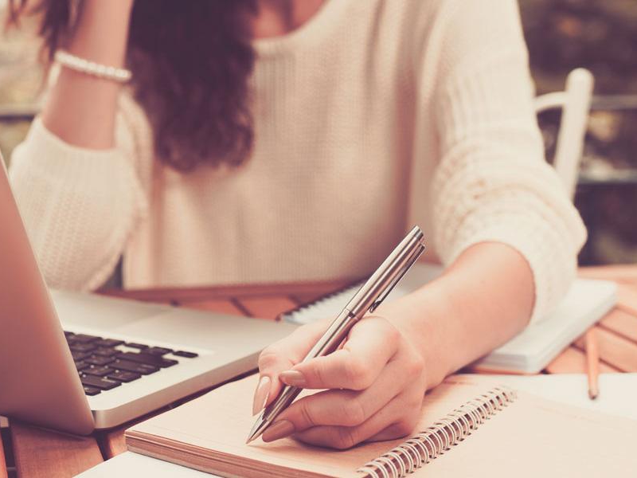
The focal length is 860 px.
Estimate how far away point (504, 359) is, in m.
0.812
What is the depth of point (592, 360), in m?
0.693
